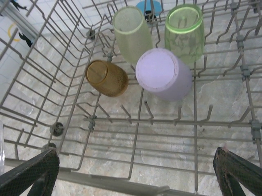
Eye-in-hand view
measured fingertip distance to the amber cup at pixel <107, 77> = 0.225 metres
